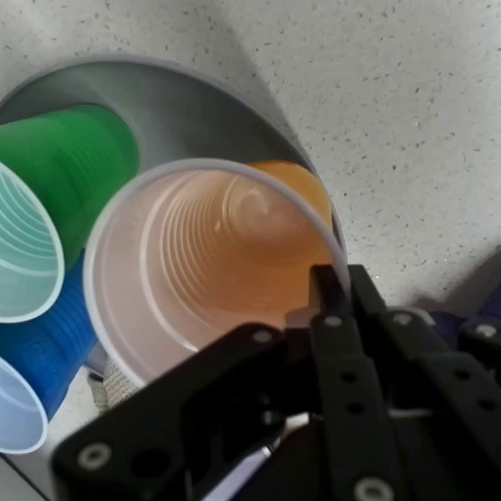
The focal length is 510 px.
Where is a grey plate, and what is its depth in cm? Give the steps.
Location: (191, 120)
Edge pixels: (28, 79), (310, 163)
Size in pixels = sqrt((310 - 28)^2 + (163 - 79)^2) = 294 px
True size: about 17.1 cm
Depth = focal length * true size / size in pixels = 510 * 17.1 / 294 = 29.7 cm
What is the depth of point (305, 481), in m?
0.08
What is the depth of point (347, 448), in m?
0.08
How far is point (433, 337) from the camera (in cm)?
11.6
